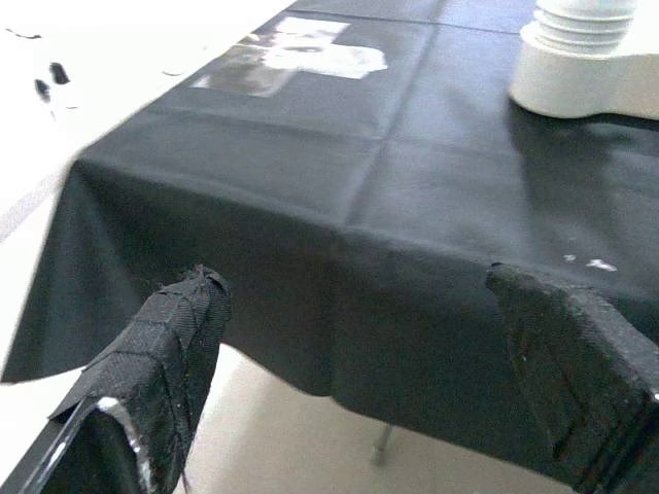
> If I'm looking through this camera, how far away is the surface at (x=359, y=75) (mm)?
318
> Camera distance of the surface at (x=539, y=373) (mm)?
82
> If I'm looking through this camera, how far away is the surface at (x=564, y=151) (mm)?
242
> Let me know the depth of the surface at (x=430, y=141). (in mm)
253
